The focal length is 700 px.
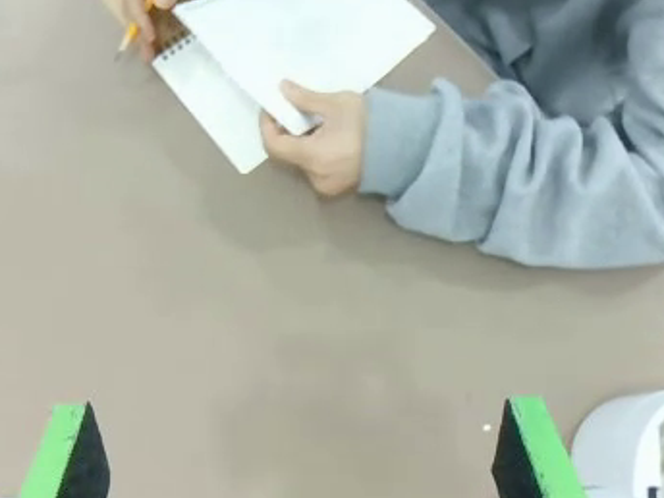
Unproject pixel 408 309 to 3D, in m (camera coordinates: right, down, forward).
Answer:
(0.060, 0.048, 0.553)

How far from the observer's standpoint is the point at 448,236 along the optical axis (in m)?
0.533

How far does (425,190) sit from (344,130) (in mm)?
74

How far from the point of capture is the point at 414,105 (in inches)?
19.78

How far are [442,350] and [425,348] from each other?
0.046 feet

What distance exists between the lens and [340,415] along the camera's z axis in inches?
21.04

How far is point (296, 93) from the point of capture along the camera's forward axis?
53.8 cm

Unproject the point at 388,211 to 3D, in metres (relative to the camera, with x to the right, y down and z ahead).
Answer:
(0.043, -0.028, 0.529)

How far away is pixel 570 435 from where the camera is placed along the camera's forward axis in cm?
52.7

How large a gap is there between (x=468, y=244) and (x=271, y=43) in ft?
0.815

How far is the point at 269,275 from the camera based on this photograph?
56.1 cm

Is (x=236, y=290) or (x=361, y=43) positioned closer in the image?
(x=236, y=290)

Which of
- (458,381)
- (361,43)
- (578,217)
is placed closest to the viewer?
(578,217)

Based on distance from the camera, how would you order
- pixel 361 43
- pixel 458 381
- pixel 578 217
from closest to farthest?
pixel 578 217 < pixel 458 381 < pixel 361 43

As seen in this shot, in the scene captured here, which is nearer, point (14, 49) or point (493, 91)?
point (493, 91)

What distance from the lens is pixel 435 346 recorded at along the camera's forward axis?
0.546 meters

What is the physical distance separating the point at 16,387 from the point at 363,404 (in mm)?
289

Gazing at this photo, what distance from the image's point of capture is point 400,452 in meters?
0.527

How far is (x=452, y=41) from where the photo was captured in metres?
0.610

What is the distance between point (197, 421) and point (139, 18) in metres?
0.343

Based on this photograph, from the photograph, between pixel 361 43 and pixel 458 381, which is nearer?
pixel 458 381

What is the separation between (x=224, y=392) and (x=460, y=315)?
0.643ft

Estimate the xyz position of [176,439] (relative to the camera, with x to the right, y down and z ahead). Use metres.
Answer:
(-0.123, 0.149, 0.532)
